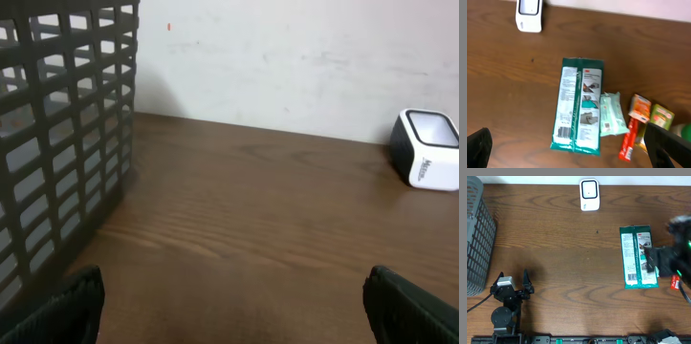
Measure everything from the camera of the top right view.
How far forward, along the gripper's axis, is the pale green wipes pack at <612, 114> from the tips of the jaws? 0.300 m.
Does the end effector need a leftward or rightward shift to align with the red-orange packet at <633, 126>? Right.
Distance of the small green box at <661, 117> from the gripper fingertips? 0.442 m.
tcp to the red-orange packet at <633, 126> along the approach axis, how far 0.280 m.
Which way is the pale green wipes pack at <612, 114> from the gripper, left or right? Right.
